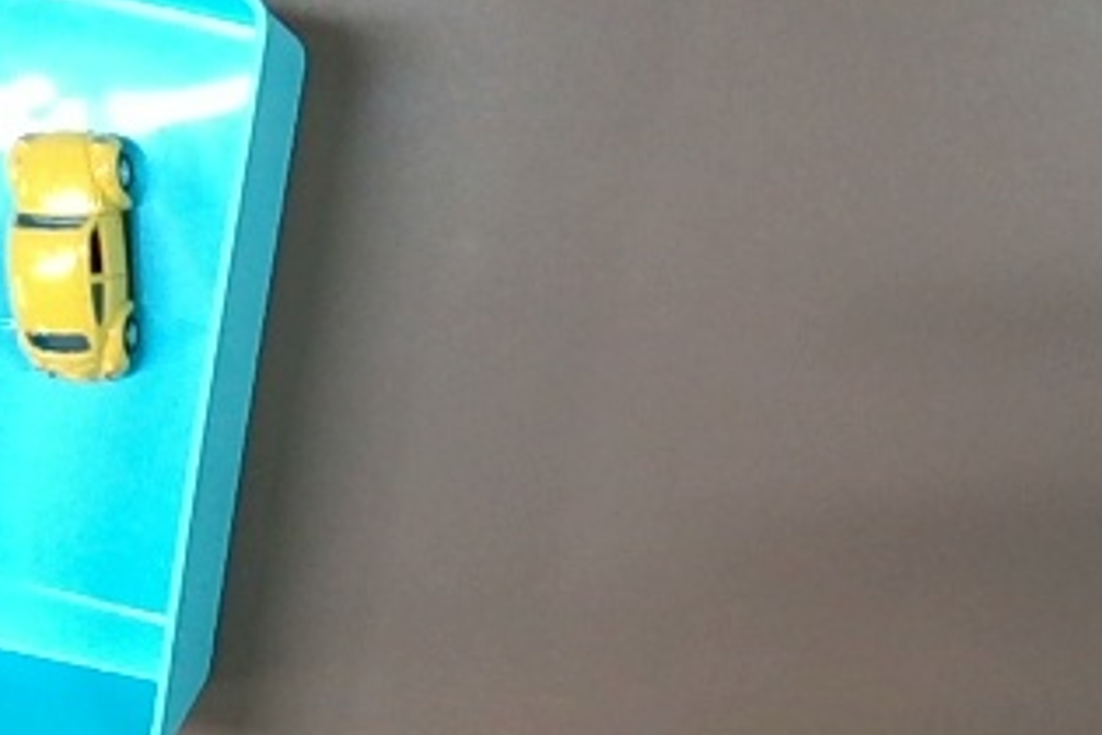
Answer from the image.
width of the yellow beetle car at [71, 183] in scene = 4.6cm
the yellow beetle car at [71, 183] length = 10.3cm
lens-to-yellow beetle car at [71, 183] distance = 55.6cm
